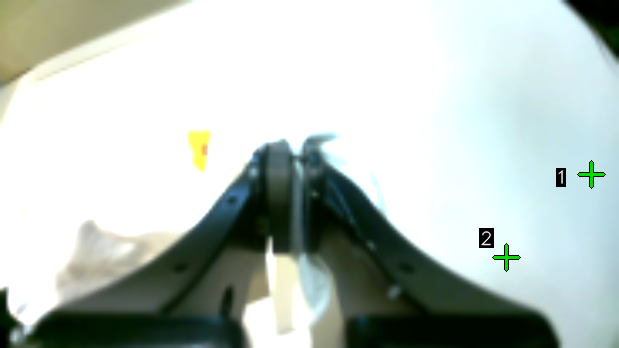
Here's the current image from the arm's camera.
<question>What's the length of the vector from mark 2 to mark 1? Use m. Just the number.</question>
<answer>0.109</answer>
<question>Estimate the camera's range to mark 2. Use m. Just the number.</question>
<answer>0.212</answer>
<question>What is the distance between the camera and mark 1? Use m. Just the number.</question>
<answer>0.224</answer>
